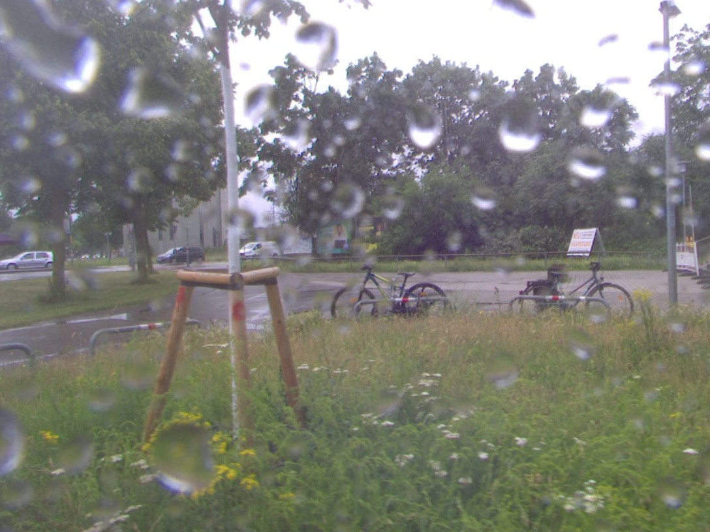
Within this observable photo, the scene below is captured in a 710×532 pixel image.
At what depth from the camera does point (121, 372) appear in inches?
233

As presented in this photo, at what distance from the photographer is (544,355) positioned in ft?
20.3

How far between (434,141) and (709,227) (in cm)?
3263

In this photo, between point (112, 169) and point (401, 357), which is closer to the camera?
point (401, 357)

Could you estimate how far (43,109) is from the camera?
16.0 meters

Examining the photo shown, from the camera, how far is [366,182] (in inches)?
2126

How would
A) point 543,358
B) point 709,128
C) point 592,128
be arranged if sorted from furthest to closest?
point 592,128 > point 709,128 > point 543,358

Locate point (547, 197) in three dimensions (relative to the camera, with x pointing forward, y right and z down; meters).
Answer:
(40.17, 12.49, -4.25)

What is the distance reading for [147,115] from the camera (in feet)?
60.8

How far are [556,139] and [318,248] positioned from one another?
71.6ft

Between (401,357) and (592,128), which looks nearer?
(401,357)

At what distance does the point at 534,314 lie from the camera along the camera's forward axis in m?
9.36

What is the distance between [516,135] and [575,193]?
10.4 meters

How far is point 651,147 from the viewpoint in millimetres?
41292

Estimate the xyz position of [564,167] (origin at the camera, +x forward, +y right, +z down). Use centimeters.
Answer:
(4063, 1376, -629)

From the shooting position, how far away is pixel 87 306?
1644cm

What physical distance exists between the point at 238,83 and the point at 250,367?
11.1 feet

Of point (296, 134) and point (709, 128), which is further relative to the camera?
point (296, 134)

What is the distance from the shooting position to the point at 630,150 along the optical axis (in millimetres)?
44724

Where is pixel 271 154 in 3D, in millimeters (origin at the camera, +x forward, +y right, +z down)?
(52556, -6380, -8529)

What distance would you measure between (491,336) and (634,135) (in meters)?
40.6

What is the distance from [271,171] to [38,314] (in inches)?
1537

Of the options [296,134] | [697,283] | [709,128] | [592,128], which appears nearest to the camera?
[697,283]
